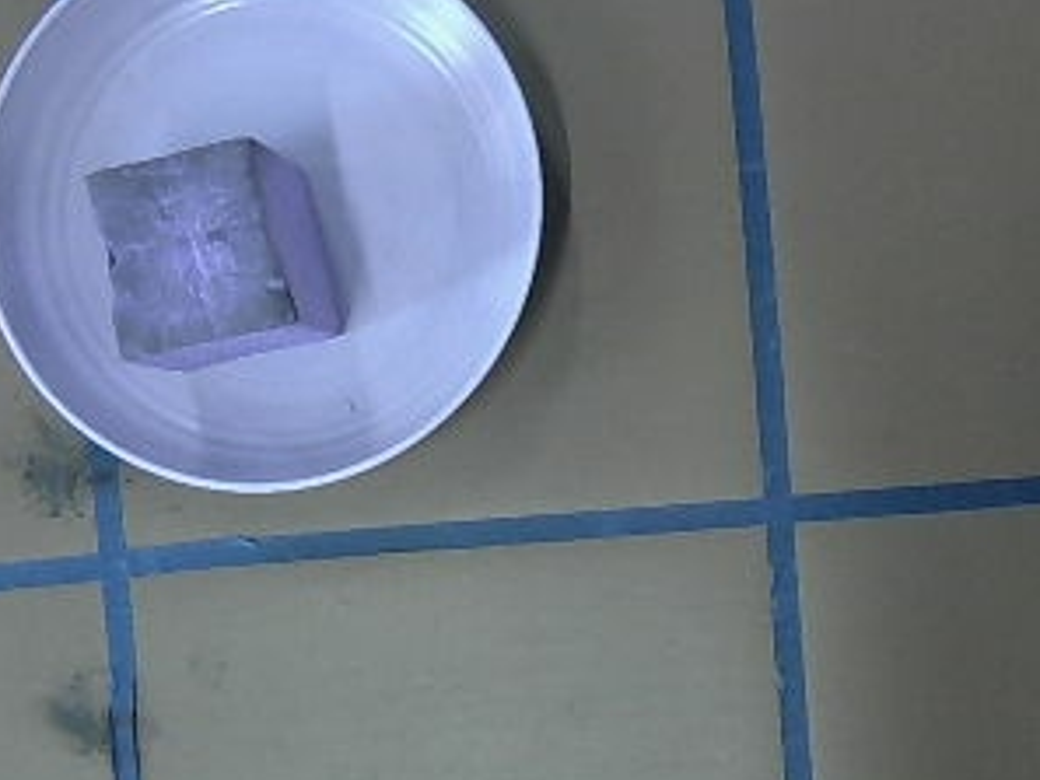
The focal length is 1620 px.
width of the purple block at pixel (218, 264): 7.3 centimeters
